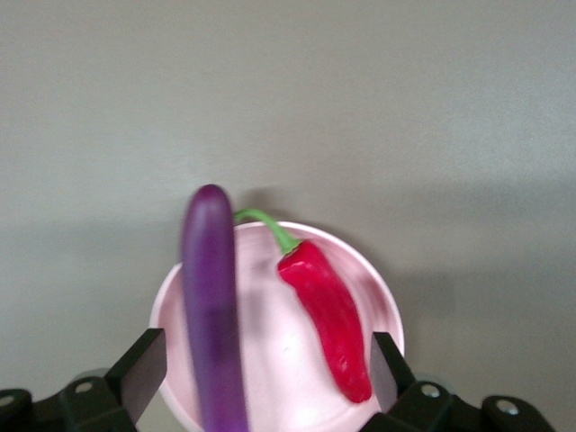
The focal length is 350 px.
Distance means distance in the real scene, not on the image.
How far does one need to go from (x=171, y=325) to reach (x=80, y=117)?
0.634ft

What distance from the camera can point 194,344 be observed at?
236mm

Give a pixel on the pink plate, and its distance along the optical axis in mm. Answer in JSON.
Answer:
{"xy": [278, 360], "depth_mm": 293}

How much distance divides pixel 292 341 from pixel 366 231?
0.362ft

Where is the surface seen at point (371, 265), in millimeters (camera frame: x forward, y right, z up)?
(255, 59, -34)

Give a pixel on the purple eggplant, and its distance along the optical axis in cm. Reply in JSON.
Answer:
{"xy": [213, 306], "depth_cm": 23.2}

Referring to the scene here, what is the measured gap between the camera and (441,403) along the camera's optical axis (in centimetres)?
9.8

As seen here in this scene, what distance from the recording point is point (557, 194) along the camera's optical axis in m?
0.26

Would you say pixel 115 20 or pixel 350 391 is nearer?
pixel 350 391

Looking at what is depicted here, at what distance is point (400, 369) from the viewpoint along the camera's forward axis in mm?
118

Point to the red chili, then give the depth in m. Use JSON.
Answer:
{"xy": [328, 316], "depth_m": 0.247}

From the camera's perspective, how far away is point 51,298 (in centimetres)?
31.7

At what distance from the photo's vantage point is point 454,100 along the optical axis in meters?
0.26

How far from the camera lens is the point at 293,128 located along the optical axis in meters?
0.28

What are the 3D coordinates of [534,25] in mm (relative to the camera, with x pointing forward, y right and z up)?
(253, 177, 142)

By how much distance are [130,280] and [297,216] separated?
0.523 feet

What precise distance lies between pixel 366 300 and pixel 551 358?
6.05 inches

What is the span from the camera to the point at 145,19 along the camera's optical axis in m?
0.28

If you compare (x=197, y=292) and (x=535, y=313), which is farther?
(x=535, y=313)

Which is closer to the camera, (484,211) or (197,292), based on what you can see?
(197,292)
